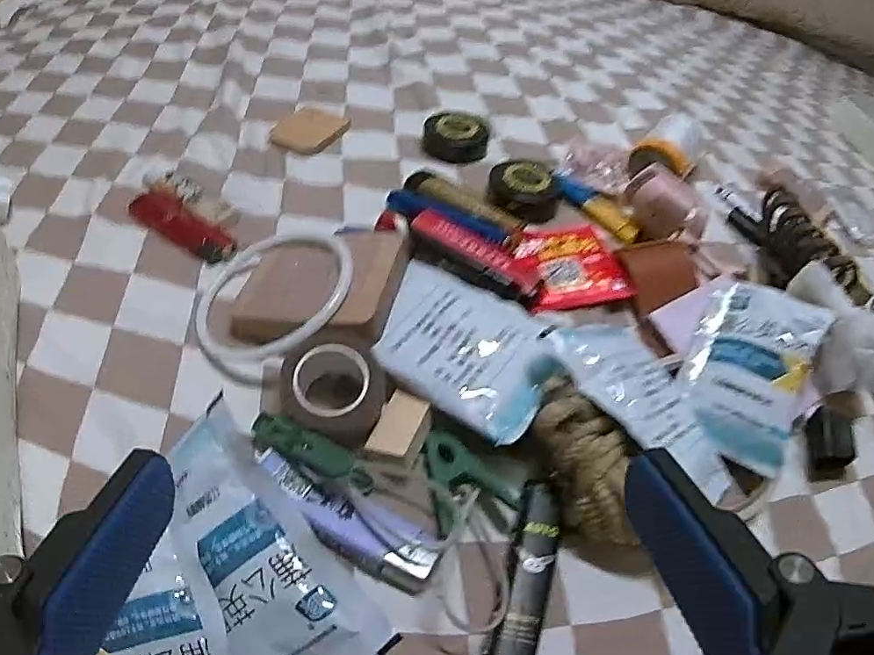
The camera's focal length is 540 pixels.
Q1. How long would a straight line from the red packet at (582, 274) to the tape roll at (334, 381) be? A rough figure will do.
A1. ~158 mm

Q2. Would a 80 mm slot accommodate the tape roll at (334, 381) widthwise? Return a boolean.
A2. true

Q3. Could you estimate how far the tape roll at (334, 381) is from the camera? A rough figure will do.
A3. ~213 mm

